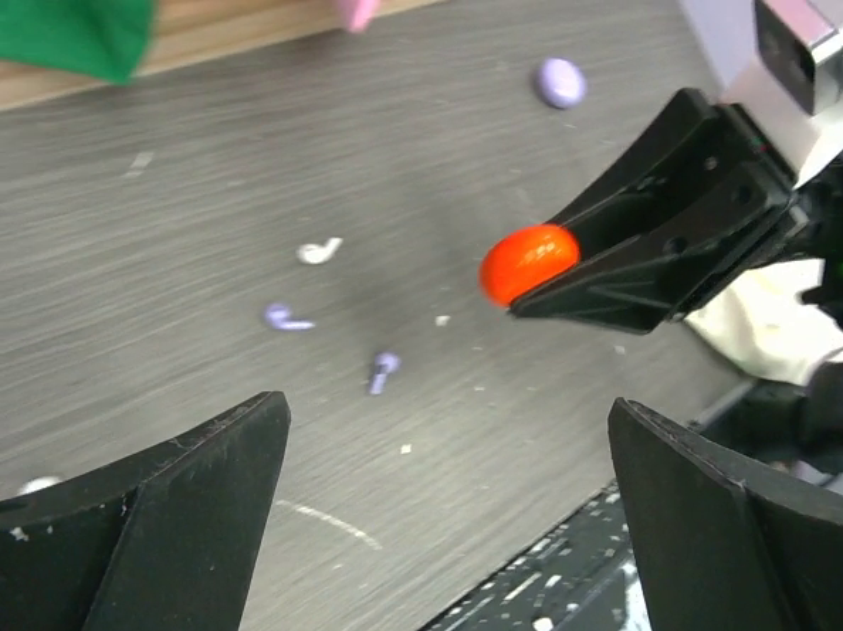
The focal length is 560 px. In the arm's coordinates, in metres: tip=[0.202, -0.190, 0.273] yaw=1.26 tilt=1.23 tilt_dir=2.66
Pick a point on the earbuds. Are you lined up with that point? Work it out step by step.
Earbuds: pixel (381, 372)
Spot straight below the gripper: (281, 470)
Offset right in the image ≈ 0.062 m
Offset up in the image ≈ 0.071 m
Image right, in the arm's axes = (cos(yaw), sin(yaw)) = (cos(1.26), sin(1.26)) = (0.306, 0.952)
Image up, in the arm's axes = (-sin(yaw), cos(yaw)) = (-0.952, 0.306)
Move = offset right × image right + offset up × image up = 0.062 × (0.306, 0.952) + 0.071 × (-0.952, 0.306) = (-0.049, 0.081) m
Goal = tip + move = (0.202, -0.190) + (-0.049, 0.081) = (0.153, -0.109) m
Distance to move = √((-0.049)² + 0.081²) = 0.095 m
Lined up (within 0.02 m)? 0.095 ≥ 0.02, so no
